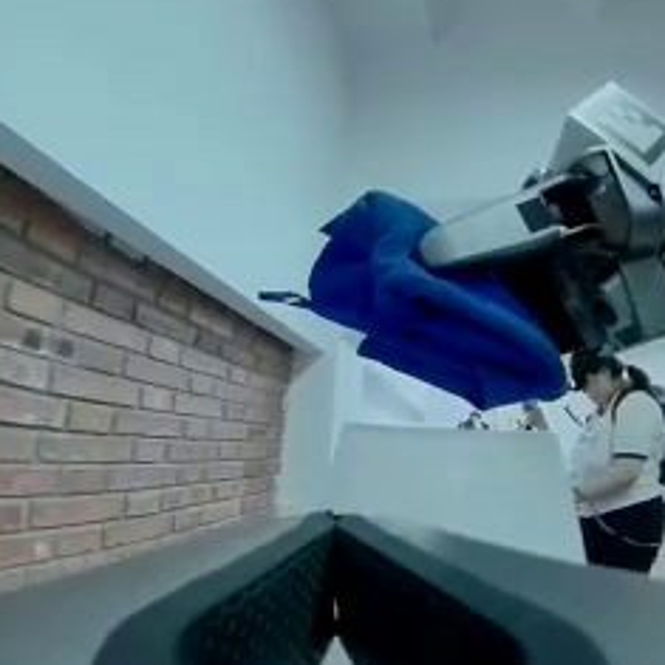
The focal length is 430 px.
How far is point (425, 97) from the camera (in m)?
2.064
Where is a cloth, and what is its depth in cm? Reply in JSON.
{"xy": [457, 335], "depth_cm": 21.4}
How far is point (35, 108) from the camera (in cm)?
49.3
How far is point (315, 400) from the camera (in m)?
1.679
